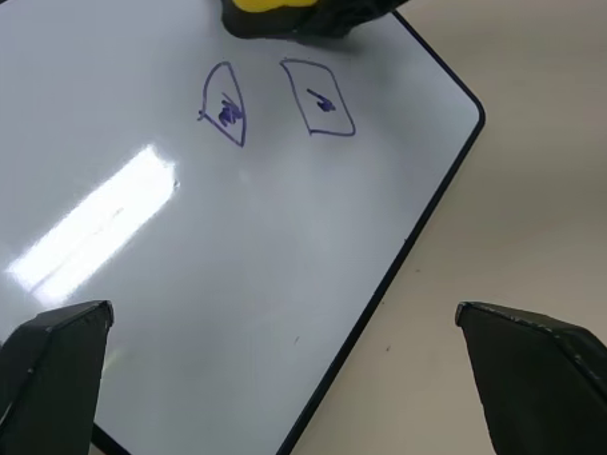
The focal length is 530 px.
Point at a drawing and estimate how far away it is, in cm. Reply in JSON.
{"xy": [326, 112], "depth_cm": 25.4}
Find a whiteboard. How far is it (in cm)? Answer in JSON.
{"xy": [82, 146], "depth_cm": 19.3}
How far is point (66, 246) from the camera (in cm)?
18.0
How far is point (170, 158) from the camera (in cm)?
20.9
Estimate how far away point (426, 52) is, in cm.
30.5
